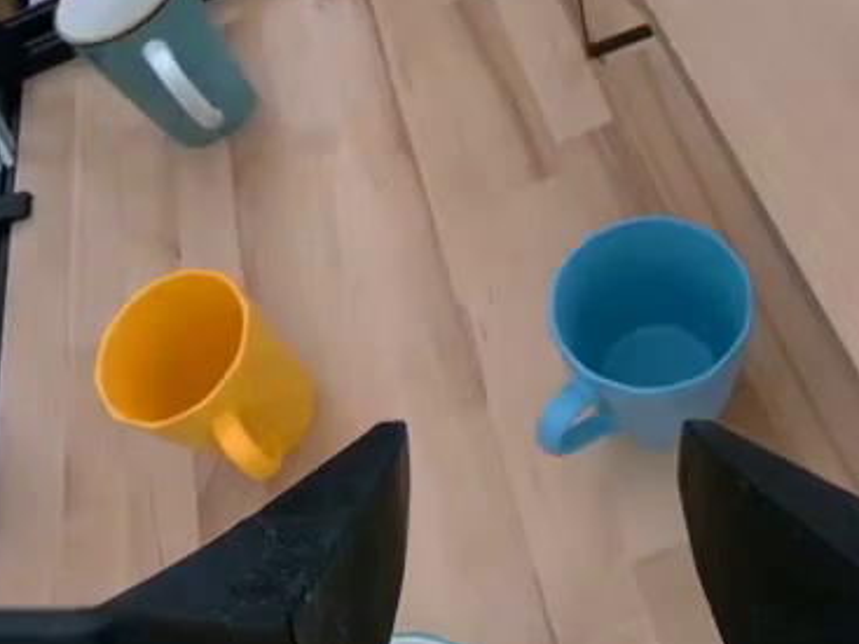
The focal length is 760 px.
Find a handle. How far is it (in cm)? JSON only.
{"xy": [188, 94], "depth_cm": 53.3}
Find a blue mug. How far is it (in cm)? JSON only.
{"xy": [651, 300], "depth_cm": 39.9}
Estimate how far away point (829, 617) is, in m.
0.070
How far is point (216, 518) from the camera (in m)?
0.448
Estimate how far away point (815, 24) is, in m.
0.313
